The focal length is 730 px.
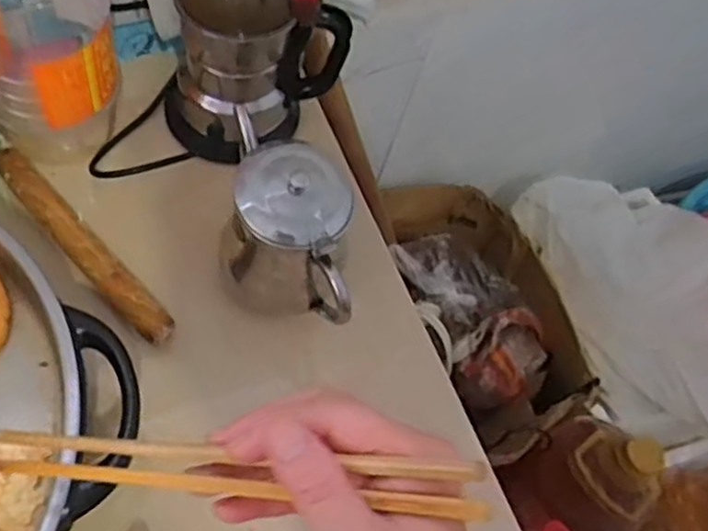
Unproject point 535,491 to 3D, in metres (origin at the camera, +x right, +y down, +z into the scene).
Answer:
(0.228, 0.299, 1.040)

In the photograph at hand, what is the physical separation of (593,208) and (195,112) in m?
0.723

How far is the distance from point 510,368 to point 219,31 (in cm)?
72.5

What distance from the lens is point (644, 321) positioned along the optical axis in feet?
3.985

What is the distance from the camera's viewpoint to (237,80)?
1.986 feet

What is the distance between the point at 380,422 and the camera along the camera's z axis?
0.950ft

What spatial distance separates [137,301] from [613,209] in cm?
83.4

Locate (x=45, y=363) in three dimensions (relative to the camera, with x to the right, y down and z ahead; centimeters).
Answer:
(-20.8, 6.6, 46.0)

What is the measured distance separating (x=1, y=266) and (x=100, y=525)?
0.196 metres

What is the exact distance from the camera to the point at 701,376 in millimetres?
1235

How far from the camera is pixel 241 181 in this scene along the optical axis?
495 millimetres

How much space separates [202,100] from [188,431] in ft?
0.937

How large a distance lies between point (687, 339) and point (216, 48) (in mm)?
924

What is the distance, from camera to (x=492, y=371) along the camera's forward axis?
112.1 centimetres

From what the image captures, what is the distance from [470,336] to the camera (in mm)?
1137

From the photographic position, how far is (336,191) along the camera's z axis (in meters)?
0.515

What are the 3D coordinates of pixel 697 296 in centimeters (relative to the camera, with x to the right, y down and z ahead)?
(48.2, 4.5, 119.4)

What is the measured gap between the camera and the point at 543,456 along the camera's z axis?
1.042 metres
